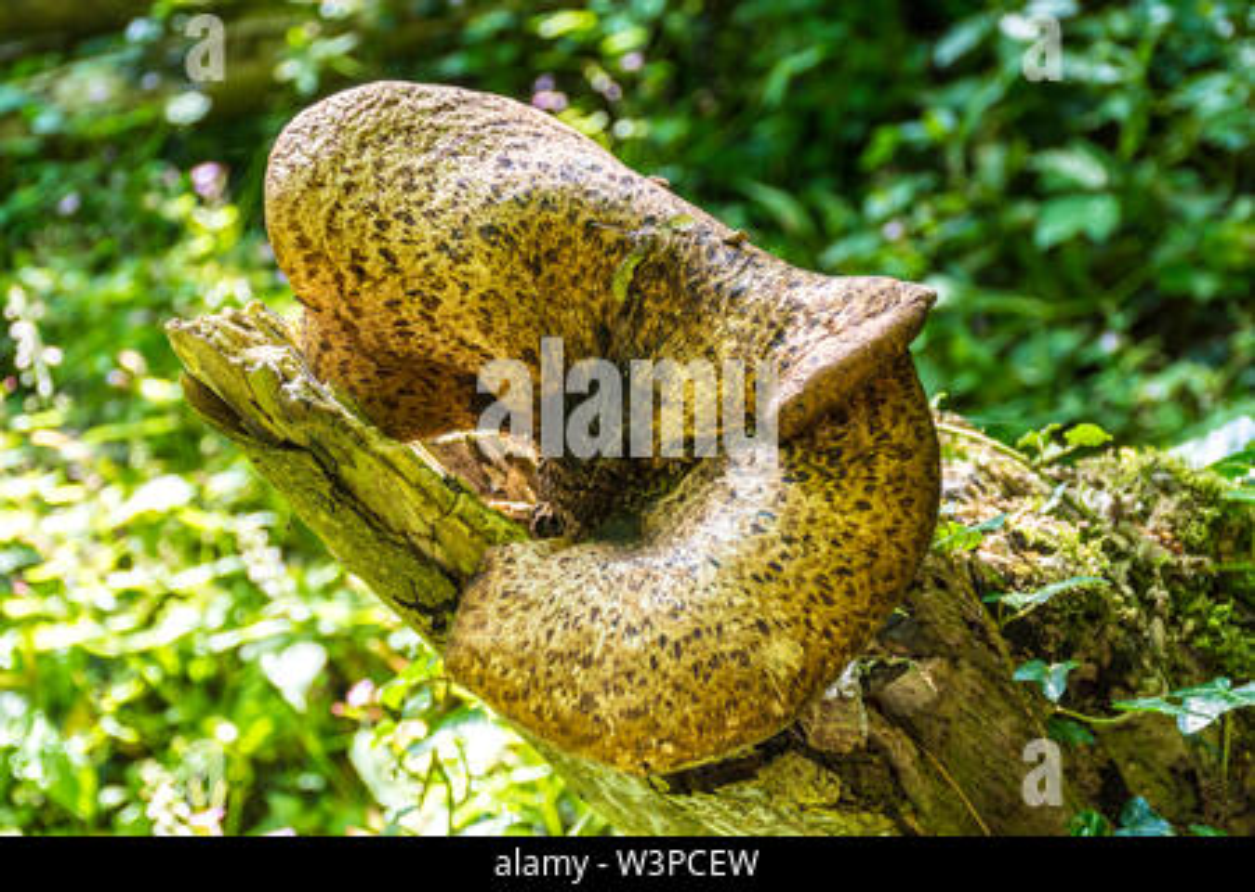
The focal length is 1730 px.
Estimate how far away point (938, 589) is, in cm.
64.0
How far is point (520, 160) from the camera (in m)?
0.587
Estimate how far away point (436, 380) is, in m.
0.634
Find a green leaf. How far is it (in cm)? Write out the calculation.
Position in the image: (1047, 592)
Edges: (999, 600), (1103, 578)
Size in pixels = √((1103 − 999)² + (600 − 578)²) = 106 px
Real size ≈ 3.8 cm
Depth = focal length × real size / size in pixels = 1730 × 3.8 / 106 = 62.0 cm
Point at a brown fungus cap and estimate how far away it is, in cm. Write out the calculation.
Position in the image: (617, 285)
Edges: (338, 96), (835, 675)
Size in pixels = √((835 − 338)² + (675 − 96)²) = 763 px
Real size ≈ 24.7 cm
Depth = focal length × real size / size in pixels = 1730 × 24.7 / 763 = 56.0 cm
